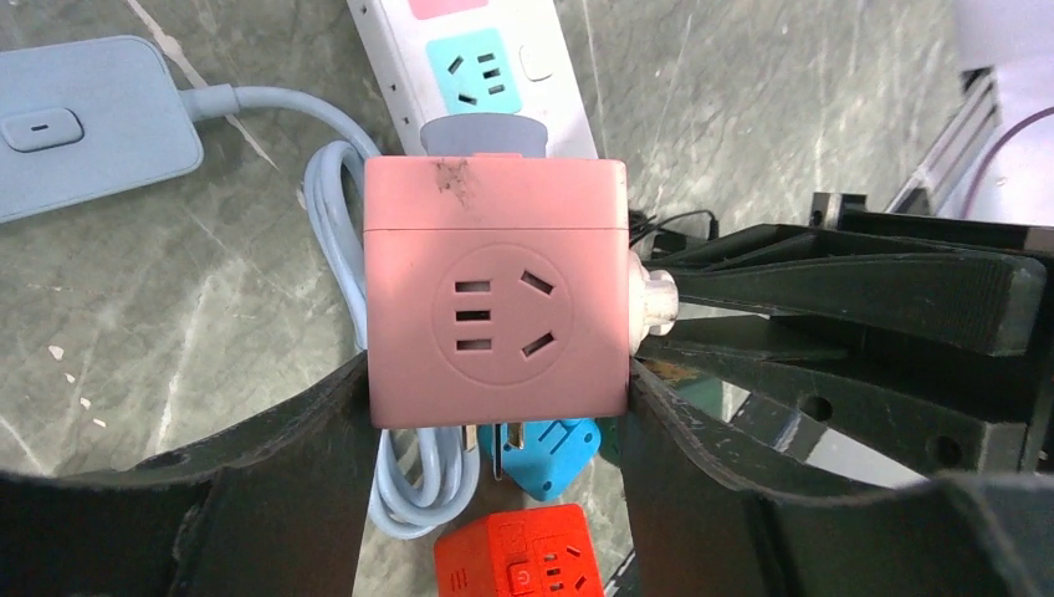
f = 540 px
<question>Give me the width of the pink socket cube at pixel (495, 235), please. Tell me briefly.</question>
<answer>Best guess: 57 mm.</answer>
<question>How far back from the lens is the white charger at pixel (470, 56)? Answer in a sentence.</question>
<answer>That's 215 mm.</answer>
